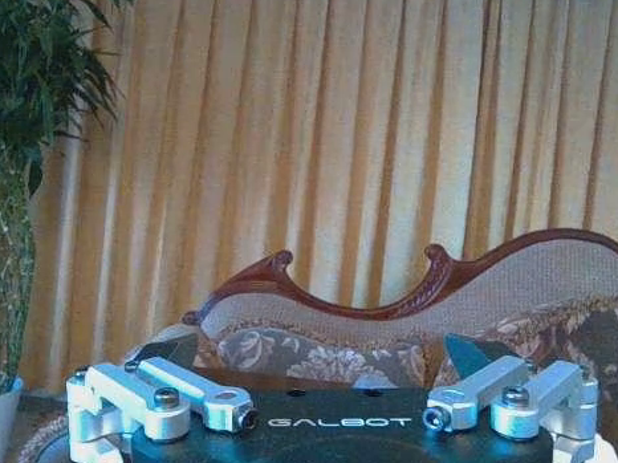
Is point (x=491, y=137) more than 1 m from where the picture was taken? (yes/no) yes
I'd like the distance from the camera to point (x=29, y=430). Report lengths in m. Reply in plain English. Depth: 2.12 m.
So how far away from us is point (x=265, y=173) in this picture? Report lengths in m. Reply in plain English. Roughly 2.44 m.
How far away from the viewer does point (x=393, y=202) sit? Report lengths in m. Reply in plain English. Estimated at 2.47 m.
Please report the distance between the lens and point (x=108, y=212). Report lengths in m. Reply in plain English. Approximately 2.43 m.
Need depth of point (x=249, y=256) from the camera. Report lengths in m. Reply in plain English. The camera is 2.44 m from point (x=249, y=256).
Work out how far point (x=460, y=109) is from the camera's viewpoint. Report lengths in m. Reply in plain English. 2.44 m.
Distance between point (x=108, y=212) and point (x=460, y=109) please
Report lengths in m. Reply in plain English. About 1.72 m.
